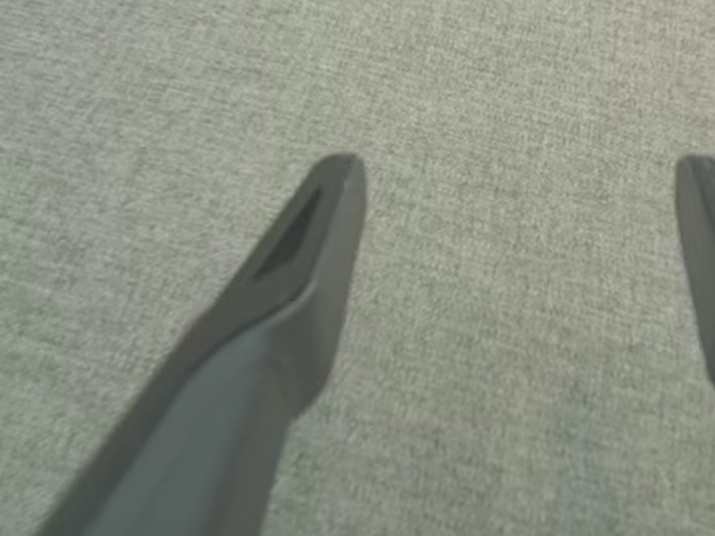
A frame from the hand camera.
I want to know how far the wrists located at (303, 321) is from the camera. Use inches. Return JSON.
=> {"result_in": 3.4}
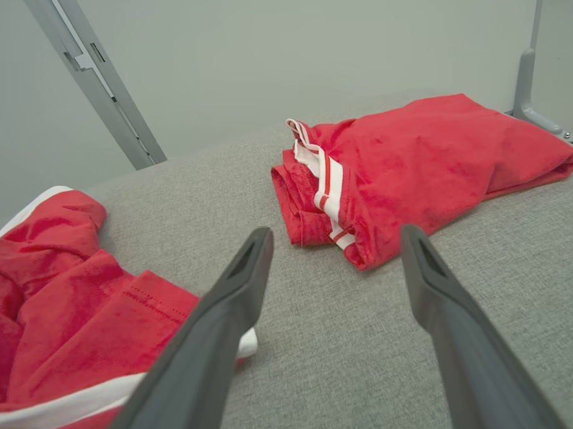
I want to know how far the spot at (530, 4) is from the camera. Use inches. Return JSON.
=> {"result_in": 27.1}
